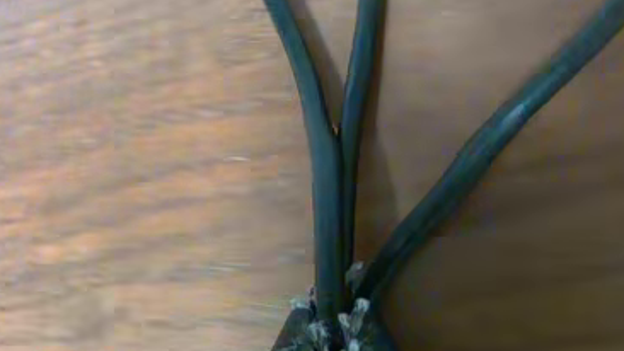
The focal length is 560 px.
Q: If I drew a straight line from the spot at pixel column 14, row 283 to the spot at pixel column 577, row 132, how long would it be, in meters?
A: approx. 0.124 m
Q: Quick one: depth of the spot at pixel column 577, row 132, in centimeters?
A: approx. 9.6 cm
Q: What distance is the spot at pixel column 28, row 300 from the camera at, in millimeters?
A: approx. 126 mm
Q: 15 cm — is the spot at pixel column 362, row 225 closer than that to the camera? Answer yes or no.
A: yes
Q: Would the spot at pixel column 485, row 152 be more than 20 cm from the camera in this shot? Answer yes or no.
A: no
